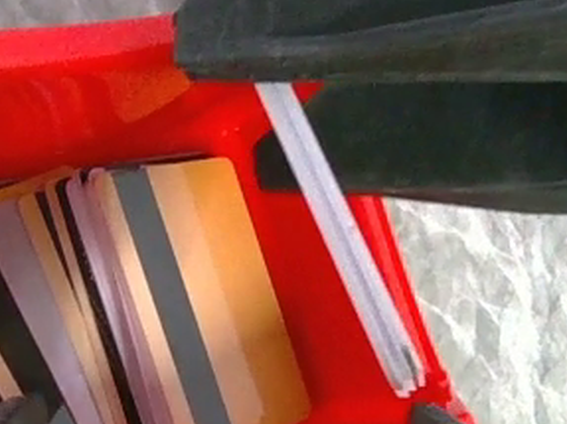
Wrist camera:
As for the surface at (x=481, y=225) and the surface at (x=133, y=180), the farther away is the surface at (x=481, y=225).
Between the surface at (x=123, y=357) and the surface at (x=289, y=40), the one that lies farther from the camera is the surface at (x=123, y=357).
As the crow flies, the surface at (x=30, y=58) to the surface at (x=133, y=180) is 76 millimeters.
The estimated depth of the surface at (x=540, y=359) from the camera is 348 millimeters.
